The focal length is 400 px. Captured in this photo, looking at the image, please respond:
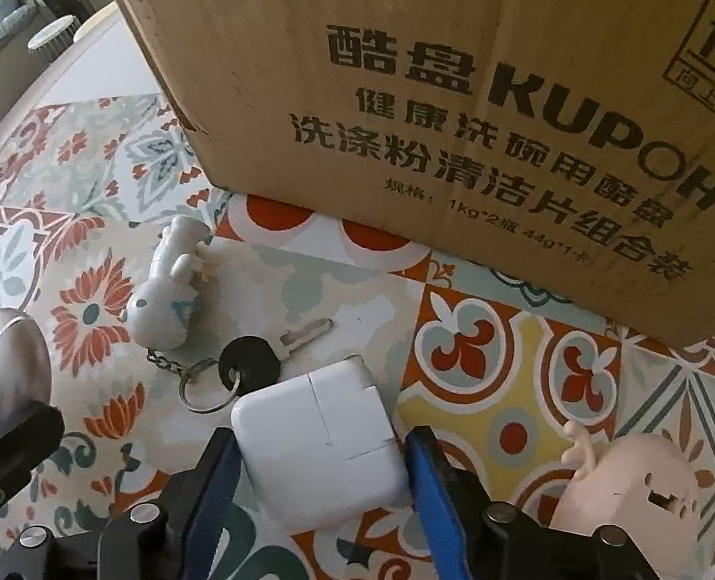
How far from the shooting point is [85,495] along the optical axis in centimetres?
11.6

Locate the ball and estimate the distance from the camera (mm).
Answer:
[0, 363], 87 mm

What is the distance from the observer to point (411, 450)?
0.353ft

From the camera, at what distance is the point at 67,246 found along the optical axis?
16.4 centimetres

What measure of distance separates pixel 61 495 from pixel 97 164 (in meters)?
0.180

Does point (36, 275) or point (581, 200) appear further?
point (36, 275)

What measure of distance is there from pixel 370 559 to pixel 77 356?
0.145 meters

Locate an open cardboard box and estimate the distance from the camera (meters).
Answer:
(446,54), 0.074 meters

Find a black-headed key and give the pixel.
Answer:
[252,360]

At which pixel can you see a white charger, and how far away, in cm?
(317, 441), 10.3 cm

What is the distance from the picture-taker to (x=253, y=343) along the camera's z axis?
13.8 centimetres

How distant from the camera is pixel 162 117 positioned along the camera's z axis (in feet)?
0.660

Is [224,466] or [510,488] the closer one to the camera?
[224,466]

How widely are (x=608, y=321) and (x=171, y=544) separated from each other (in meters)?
0.173

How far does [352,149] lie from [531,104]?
57mm

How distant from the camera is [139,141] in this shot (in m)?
0.193

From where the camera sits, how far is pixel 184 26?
8.2cm

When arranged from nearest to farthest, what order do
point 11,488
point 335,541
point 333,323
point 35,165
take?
point 11,488
point 335,541
point 333,323
point 35,165

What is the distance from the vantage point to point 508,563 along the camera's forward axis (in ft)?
0.186

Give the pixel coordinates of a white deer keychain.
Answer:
[168,305]

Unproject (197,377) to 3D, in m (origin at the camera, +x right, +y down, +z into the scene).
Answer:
(-0.059, 0.032, 0.137)

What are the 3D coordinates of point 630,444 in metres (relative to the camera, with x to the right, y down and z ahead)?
(0.088, 0.045, 0.097)
